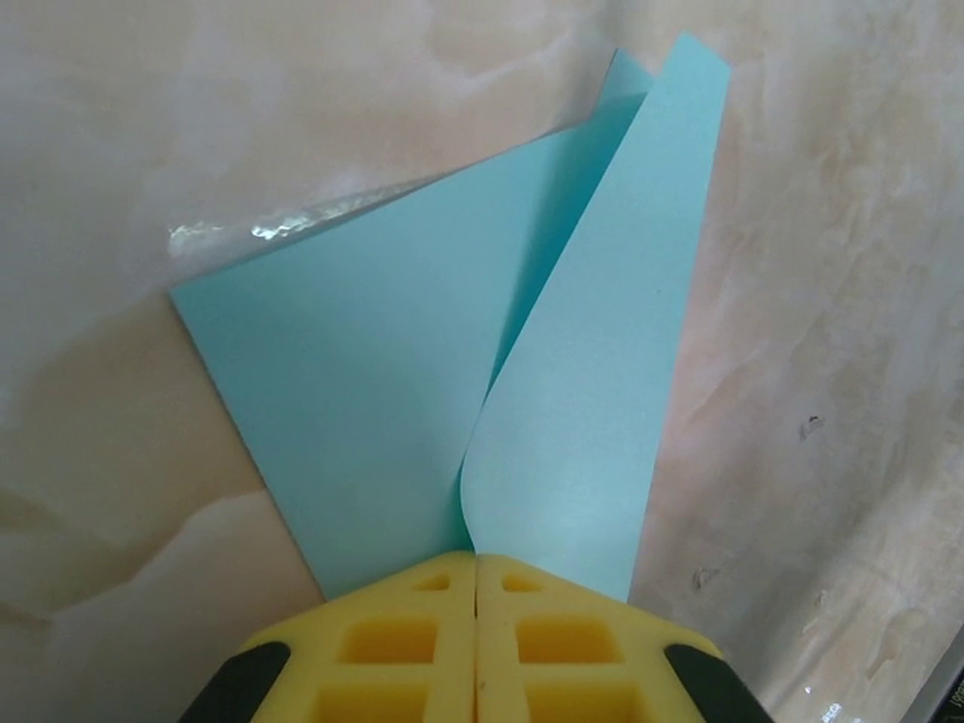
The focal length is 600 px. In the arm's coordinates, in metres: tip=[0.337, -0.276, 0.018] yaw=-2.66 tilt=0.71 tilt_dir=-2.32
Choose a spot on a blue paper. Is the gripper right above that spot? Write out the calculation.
Blue paper: at (561, 458)
Spot straight below the gripper: (470, 578)
Error right in the picture ~ 0.017 m
Error up in the picture ~ 0.017 m
Picture right, in the arm's axes = (cos(yaw), sin(yaw)) = (cos(-2.66), sin(-2.66)) = (-0.886, -0.463)
Picture up, in the arm's axes = (-sin(yaw), cos(yaw)) = (0.463, -0.886)
Move = error right * picture right + error up * picture up = 0.017 * (-0.886, -0.463) + 0.017 * (0.463, -0.886) = (-0.007, -0.023) m
New position = tip + move = (0.337, -0.276) + (-0.007, -0.023) = (0.330, -0.299) m
Distance to move = sqrt((-0.007)**2 + (-0.023)**2) = 0.024 m
Lined up (within 0.02 m)? 0.024 >= 0.02, so no
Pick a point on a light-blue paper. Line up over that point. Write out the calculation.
Light-blue paper: at (372, 365)
Spot straight below the gripper: (470, 578)
Error right in the picture ~ -0.017 m
Error up in the picture ~ 0.037 m
Picture right, in the arm's axes = (cos(yaw), sin(yaw)) = (cos(-2.66), sin(-2.66)) = (-0.886, -0.463)
Picture up, in the arm's axes = (-sin(yaw), cos(yaw)) = (0.463, -0.886)
Move = error right * picture right + error up * picture up = -0.017 * (-0.886, -0.463) + 0.037 * (0.463, -0.886) = (0.032, -0.025) m
New position = tip + move = (0.337, -0.276) + (0.032, -0.025) = (0.369, -0.301) m
Distance to move = sqrt(0.032**2 + (-0.025)**2) = 0.041 m
Already lined up (within 0.02 m)? 0.041 >= 0.02, so no
